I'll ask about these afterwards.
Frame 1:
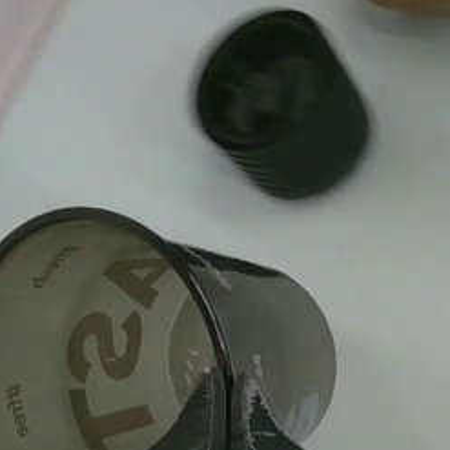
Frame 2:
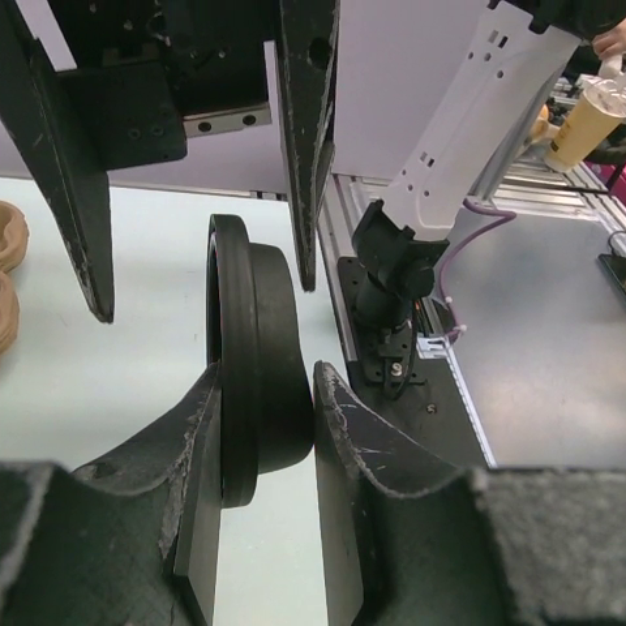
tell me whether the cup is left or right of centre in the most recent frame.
right
